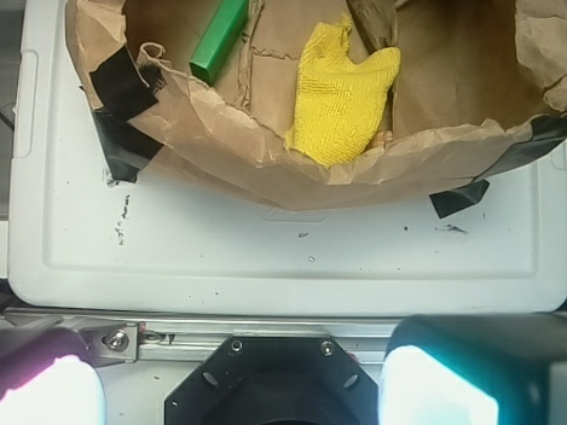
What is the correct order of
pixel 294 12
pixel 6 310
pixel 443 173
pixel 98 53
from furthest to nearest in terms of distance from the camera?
pixel 294 12
pixel 6 310
pixel 443 173
pixel 98 53

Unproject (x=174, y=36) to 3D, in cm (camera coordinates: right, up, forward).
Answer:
(-7.8, 12.9, 28.1)

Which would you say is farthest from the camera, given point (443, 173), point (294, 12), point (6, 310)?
point (294, 12)

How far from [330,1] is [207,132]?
199mm

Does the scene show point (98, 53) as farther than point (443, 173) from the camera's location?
No

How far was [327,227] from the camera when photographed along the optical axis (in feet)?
0.95

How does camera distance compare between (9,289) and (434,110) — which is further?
(434,110)

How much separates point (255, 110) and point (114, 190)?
0.382ft

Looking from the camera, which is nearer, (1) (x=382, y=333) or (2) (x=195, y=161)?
(2) (x=195, y=161)

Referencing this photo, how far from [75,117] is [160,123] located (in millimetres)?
144

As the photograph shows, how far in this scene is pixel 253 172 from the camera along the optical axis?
17.1 cm

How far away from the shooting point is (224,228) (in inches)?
10.97

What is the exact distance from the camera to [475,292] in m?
0.30

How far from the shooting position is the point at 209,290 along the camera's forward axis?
274 mm

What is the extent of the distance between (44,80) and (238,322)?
22.6 cm

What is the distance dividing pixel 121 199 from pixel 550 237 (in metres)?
0.32

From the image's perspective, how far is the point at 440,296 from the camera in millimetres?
296

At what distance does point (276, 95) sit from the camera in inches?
11.46

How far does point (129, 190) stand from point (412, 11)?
0.24 metres

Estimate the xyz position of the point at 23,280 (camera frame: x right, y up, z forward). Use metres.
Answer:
(-0.182, -0.049, 0.255)

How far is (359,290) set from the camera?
0.29 m

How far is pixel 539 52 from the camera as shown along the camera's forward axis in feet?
0.66

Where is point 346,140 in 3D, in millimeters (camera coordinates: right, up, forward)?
(39, 45, 255)
